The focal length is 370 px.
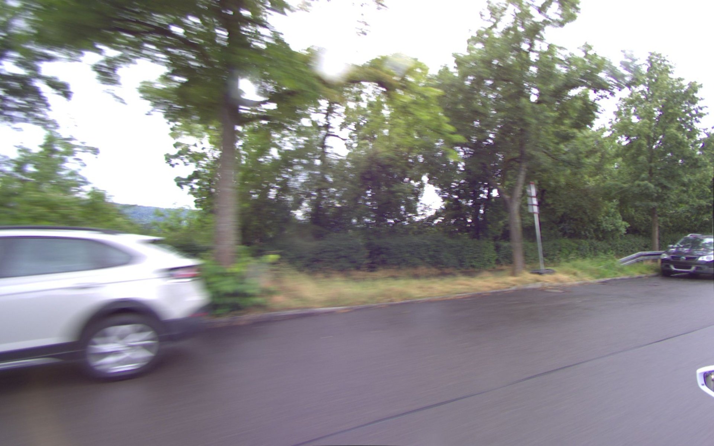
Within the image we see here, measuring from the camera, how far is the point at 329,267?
39.1 feet

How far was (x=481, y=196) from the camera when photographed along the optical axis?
16.6 meters

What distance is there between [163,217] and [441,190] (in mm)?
16010

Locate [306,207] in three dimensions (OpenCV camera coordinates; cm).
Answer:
(-192, -65, 1329)

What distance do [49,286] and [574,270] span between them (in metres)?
12.8

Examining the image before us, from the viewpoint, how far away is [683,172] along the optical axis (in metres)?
14.2

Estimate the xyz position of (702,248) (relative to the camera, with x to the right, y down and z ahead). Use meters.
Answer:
(11.87, 0.74, 12.68)

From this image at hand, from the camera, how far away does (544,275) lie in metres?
10.9

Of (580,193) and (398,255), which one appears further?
(580,193)

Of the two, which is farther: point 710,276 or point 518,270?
point 710,276

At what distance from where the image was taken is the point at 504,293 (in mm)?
9178

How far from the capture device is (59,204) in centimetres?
1093

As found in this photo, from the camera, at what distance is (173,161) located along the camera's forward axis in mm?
19018

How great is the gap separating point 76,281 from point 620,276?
14.9 metres

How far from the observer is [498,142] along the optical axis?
1126 centimetres

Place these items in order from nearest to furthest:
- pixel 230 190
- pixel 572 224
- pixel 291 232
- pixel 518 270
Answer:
pixel 230 190 < pixel 518 270 < pixel 291 232 < pixel 572 224

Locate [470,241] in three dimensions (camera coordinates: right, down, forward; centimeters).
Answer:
(451, 63, 1496)

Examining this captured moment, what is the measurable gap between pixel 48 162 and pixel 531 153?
53.2 ft

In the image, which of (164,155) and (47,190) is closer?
(47,190)

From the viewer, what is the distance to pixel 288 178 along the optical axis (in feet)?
36.3

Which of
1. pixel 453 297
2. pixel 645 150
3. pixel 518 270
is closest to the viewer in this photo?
pixel 453 297

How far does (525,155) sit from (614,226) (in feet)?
42.9

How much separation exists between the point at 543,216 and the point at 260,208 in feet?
44.5
